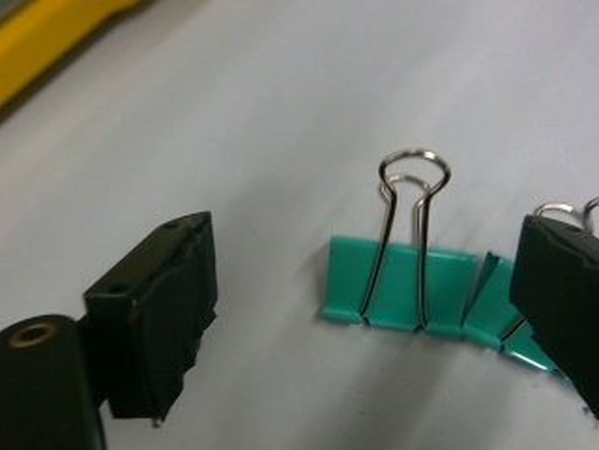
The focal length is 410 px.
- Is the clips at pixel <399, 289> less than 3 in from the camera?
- no
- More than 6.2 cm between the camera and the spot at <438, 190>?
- yes
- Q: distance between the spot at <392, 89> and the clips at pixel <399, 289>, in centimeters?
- roughly 8.4 cm
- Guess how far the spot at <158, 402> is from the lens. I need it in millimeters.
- roughly 71 mm
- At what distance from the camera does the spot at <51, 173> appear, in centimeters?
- roughly 16.2 cm
